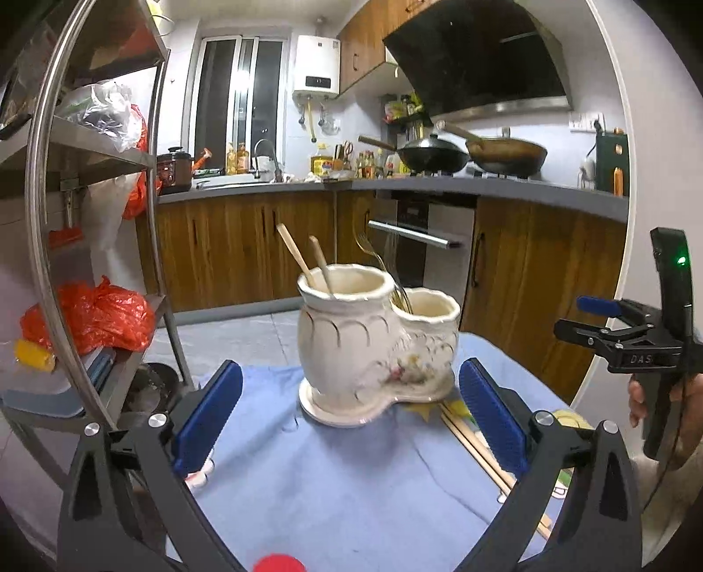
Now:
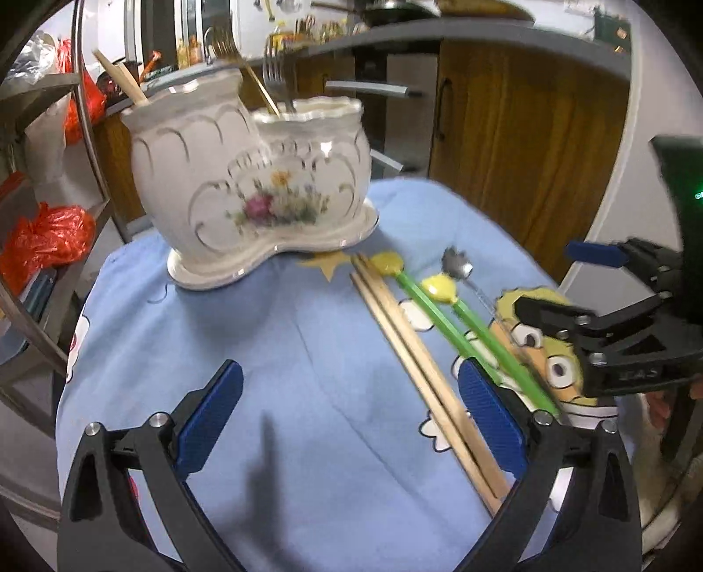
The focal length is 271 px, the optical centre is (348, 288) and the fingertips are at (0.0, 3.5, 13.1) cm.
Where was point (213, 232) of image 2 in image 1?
[365, 391]
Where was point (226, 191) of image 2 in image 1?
[384, 367]
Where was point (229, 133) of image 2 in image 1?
[391, 328]
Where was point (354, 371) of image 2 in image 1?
[457, 475]
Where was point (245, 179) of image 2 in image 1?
[394, 359]
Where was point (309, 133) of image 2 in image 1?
[434, 330]
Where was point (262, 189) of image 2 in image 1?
[400, 365]
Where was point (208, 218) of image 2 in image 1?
[367, 383]
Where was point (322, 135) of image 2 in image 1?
[441, 331]
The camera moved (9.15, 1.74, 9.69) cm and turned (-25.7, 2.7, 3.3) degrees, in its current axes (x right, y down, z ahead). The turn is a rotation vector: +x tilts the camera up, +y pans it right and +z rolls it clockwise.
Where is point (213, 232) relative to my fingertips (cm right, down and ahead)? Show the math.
Same point in image 1: (365, 391)
Lens distortion: too large to triangulate
Depth by eye ≈ 15.3 cm
Right of the camera ≈ -8.5 cm
Down from the camera ≈ -3.5 cm
From the fingertips = (right, down, depth) − fingertips = (-8.5, -3.5, 15.3) − (0.0, 3.5, 13.1) = (-8.5, -7.0, 2.2) cm
Is that point where the fingertips would close? no
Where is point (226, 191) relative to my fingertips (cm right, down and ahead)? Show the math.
Same point in image 1: (384, 367)
Lens distortion: too large to triangulate
Depth by eye ≈ 13.9 cm
Right of the camera ≈ -7.1 cm
Down from the camera ≈ -5.6 cm
From the fingertips = (right, down, depth) − fingertips = (-7.1, -5.6, 13.9) − (0.0, 3.5, 13.1) = (-7.1, -9.1, 0.8) cm
Is that point where the fingertips would close? no
